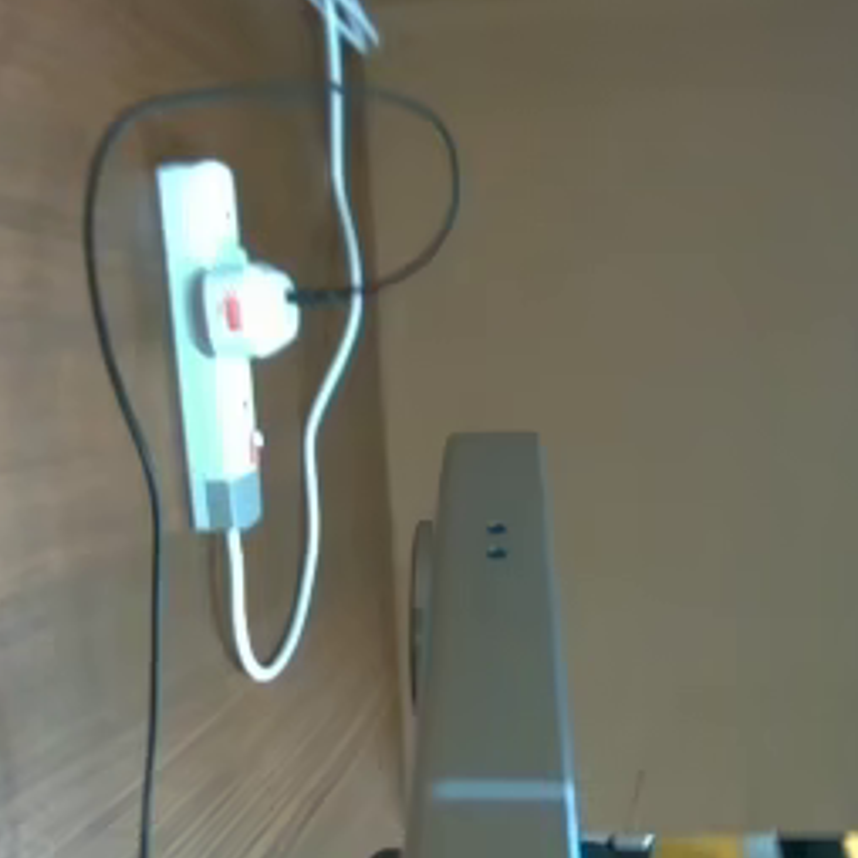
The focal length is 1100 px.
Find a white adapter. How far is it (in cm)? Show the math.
Location: (234, 312)
Opposite edges: (218, 162), (253, 522)
Size in pixels = sqrt((253 - 218)^2 + (522 - 162)^2) = 362 px
Real size ≈ 20.5 cm
Distance from the camera = focal length * real size / size in pixels = 1100 * 20.5 / 362 = 62.3 cm
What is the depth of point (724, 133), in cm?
92.1
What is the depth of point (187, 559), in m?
0.613
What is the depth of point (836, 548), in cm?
97.8
